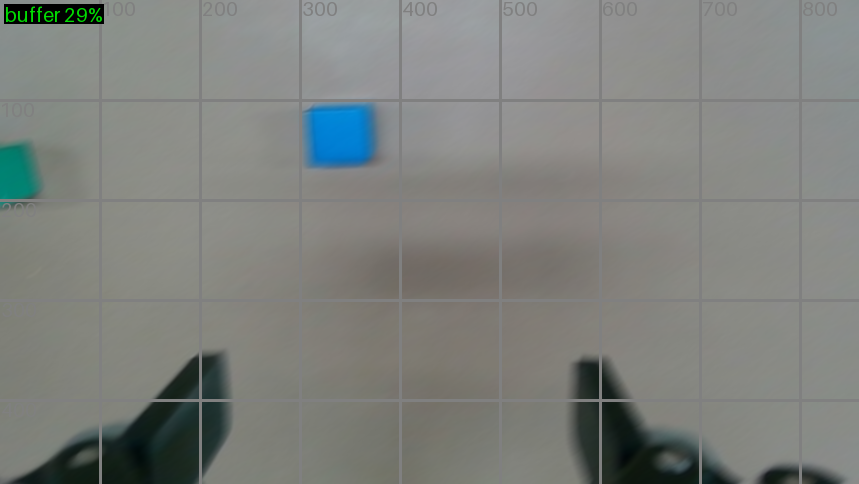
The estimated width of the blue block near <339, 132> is 5.5 centimeters.
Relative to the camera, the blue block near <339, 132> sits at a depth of 49.9 centimeters.
